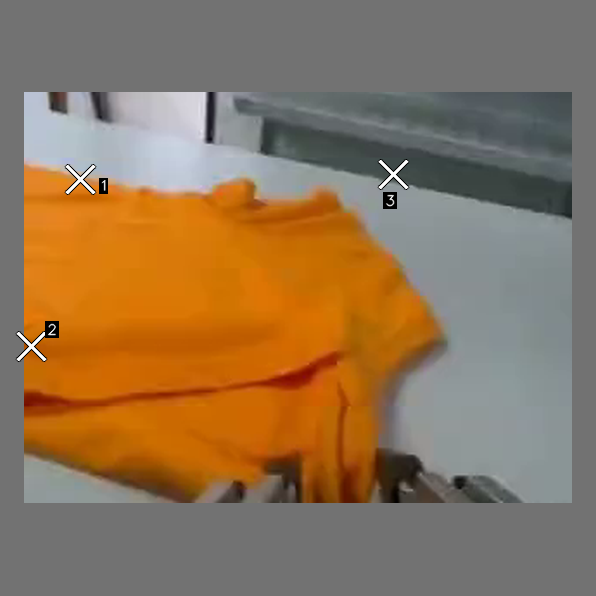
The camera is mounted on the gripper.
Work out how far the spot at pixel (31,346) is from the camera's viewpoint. 302 millimeters
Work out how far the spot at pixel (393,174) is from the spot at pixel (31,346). 1531 millimeters
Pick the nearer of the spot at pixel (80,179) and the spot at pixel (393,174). the spot at pixel (80,179)
